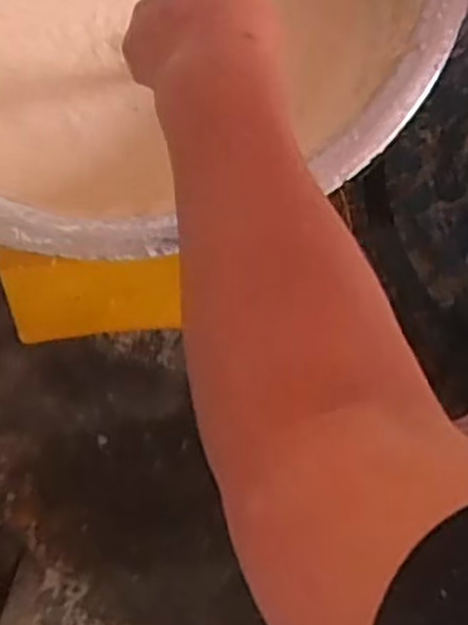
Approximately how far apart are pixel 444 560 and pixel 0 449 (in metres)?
1.06

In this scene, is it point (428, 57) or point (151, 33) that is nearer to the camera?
point (151, 33)

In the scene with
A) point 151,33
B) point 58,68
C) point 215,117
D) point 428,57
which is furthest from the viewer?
point 58,68

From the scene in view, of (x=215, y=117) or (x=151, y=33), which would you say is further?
(x=151, y=33)

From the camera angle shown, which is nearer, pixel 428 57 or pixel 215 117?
pixel 215 117

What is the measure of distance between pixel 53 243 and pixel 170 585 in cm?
77.9

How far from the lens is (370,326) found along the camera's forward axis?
284 millimetres

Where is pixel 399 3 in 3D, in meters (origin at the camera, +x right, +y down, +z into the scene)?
(0.135, -0.252, 0.627)

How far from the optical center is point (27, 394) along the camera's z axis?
1164mm

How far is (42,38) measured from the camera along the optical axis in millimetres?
668

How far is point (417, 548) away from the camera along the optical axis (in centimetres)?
19.3

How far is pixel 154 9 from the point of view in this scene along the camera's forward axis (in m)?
0.40

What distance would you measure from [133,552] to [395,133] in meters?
0.81

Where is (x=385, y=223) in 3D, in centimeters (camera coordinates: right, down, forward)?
(21.1, -13.2, 114.4)

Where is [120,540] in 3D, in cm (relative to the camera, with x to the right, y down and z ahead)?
(-16.5, 31.1, 117.0)

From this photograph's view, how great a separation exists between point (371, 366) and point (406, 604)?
96 millimetres

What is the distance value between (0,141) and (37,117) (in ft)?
0.13

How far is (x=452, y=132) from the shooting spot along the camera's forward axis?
0.84 meters

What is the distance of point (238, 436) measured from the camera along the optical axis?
253 millimetres

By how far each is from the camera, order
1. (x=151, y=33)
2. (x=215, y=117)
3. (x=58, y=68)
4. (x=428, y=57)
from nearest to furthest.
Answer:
(x=215, y=117), (x=151, y=33), (x=428, y=57), (x=58, y=68)

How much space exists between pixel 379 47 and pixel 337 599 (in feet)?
1.76

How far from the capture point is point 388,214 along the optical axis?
1.14 m

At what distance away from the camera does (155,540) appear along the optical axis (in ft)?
3.89
